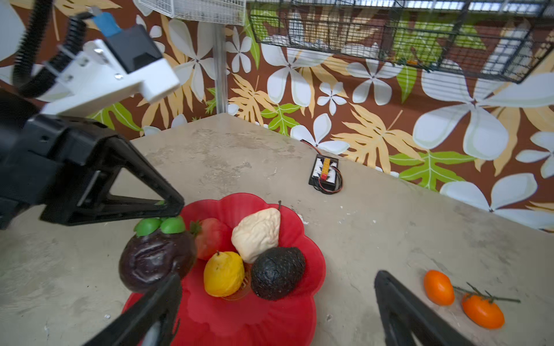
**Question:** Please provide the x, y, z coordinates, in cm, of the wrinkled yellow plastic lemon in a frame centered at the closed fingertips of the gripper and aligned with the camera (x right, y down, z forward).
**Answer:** [-6.7, 7.0, 15.9]

